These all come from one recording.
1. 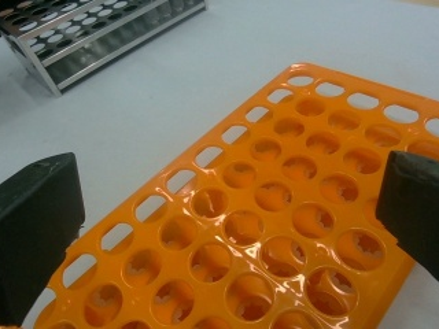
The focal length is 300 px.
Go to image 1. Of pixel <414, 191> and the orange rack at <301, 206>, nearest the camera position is pixel <414, 191>.
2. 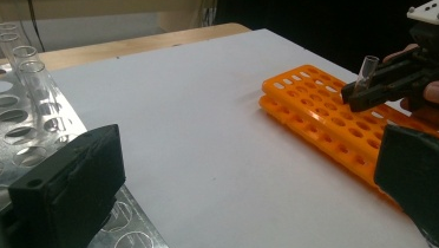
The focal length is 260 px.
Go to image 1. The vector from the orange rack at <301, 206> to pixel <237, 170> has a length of four centimetres.
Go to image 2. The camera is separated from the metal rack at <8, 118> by nineteen centimetres.
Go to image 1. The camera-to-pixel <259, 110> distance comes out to twenty-one centimetres.
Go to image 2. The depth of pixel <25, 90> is twenty-two centimetres.
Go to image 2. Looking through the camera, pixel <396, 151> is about eight centimetres away.
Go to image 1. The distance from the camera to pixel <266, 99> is twenty centimetres.
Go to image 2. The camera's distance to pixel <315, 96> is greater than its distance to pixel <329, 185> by six centimetres.
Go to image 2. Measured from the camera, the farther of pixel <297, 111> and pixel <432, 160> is pixel <297, 111>.
